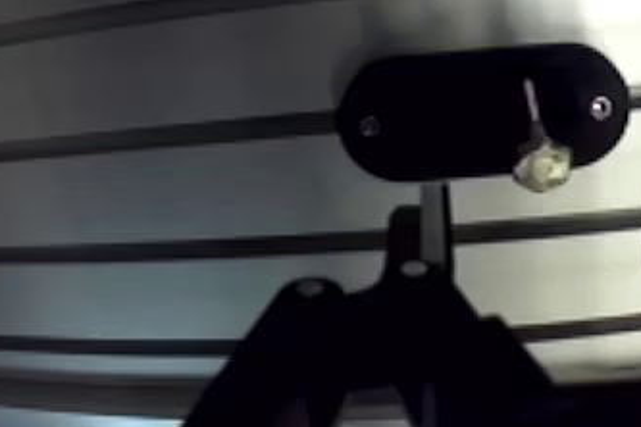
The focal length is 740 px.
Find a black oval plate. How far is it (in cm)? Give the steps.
Pixel: (439, 118)
Edge pixels: (335, 124), (629, 101)
Apparent size = sqrt((629 - 335)**2 + (124 - 101)**2) = 295 px
Physical size ~ 10.4 cm
Depth = focal length * physical size / apparent size = 740 * 10.4 / 295 = 26.1 cm
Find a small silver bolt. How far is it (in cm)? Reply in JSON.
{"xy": [536, 143], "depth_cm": 22.0}
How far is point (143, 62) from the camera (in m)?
0.27
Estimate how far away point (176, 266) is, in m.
0.30
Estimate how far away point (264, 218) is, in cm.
28.6
